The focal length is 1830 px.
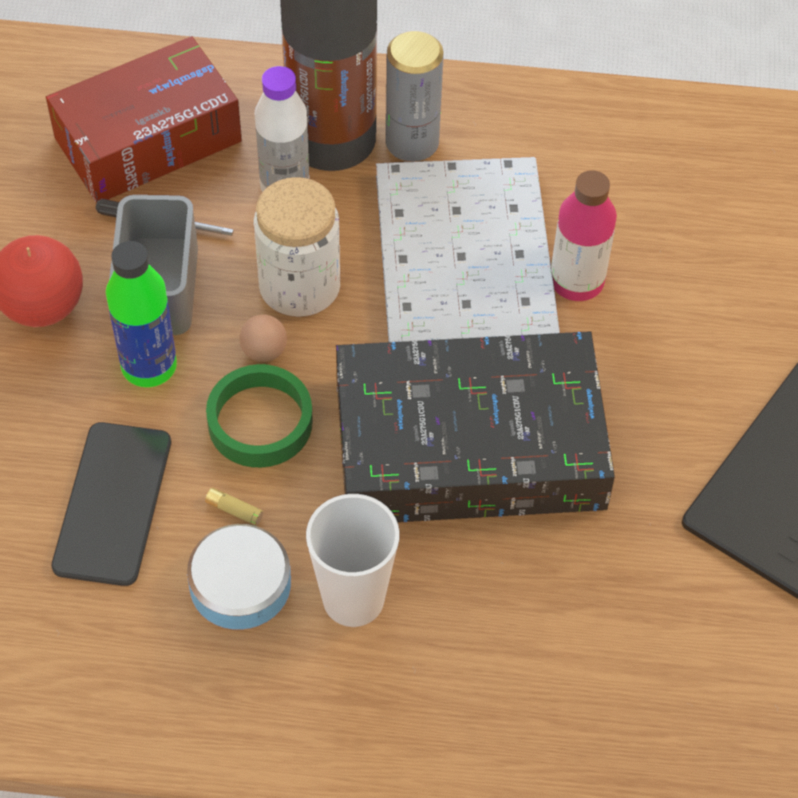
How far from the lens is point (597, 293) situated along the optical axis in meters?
1.708

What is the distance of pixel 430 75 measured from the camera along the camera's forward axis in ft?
5.553

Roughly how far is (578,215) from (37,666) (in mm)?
605

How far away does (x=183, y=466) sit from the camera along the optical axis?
160.5cm

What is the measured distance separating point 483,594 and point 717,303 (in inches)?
14.92

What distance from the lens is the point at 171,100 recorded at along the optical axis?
175.1 centimetres

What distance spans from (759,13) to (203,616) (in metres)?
1.927

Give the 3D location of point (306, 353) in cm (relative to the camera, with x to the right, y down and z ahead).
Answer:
(-8.5, -4.2, 167.2)

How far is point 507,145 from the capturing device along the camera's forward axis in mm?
1809

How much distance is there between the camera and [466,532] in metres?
1.574

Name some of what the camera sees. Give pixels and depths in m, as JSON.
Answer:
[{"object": "bottle", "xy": [281, 128], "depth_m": 1.676}, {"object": "can", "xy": [413, 96], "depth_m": 1.710}]

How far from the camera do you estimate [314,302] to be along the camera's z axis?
1674 millimetres

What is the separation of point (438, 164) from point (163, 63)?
285mm

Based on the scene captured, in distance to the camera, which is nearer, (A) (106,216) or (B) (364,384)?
(B) (364,384)

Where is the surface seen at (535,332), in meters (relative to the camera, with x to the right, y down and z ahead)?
(0.124, -0.061, 1.665)

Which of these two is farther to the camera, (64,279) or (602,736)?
(64,279)

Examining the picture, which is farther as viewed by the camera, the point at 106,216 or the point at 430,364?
the point at 106,216

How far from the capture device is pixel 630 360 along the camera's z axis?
167.3 centimetres
